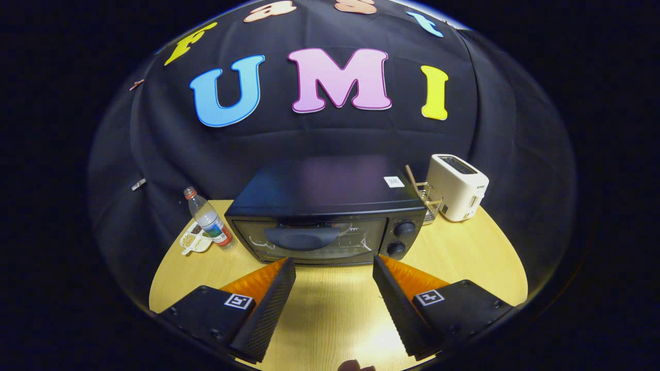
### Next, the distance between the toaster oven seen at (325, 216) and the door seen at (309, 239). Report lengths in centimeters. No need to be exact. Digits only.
4

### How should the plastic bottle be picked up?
Grip it gently around the middle and keep it upright so it doesn't get crushed or tip over.

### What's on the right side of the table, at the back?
A white toaster

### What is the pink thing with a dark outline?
It is a decorative letter M on the black cloth.

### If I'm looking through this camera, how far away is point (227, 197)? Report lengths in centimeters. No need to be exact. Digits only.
71

